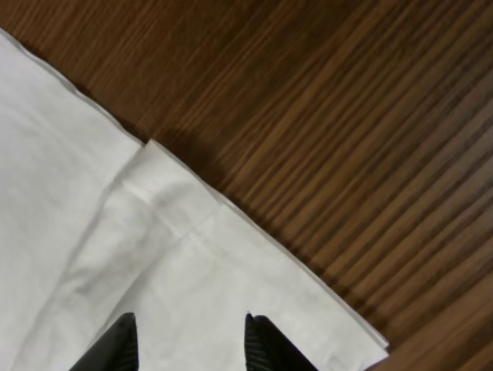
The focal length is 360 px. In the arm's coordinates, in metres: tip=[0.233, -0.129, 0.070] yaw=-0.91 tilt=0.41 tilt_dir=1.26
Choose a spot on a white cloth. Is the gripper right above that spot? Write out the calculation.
White cloth: at (36, 227)
Where the gripper would land: (241, 253)
Error right in the picture ≈ -0.118 m
Error up in the picture ≈ 0.007 m
Picture right, in the arm's axes = (cos(yaw), sin(yaw)) = (cos(-0.91), sin(-0.91)) = (0.614, -0.790)
Picture up, in the arm's axes = (-sin(yaw), cos(yaw)) = (0.790, 0.614)
Move = error right × picture right + error up × picture up = -0.118 × (0.614, -0.790) + 0.007 × (0.790, 0.614) = (-0.067, 0.098) m
Target = tip + move = (0.233, -0.129) + (-0.067, 0.098) = (0.166, -0.031) m
Distance to move = √((-0.067)² + 0.098²) = 0.119 m
Lined up (within 0.02 m)? 0.119 ≥ 0.02, so no
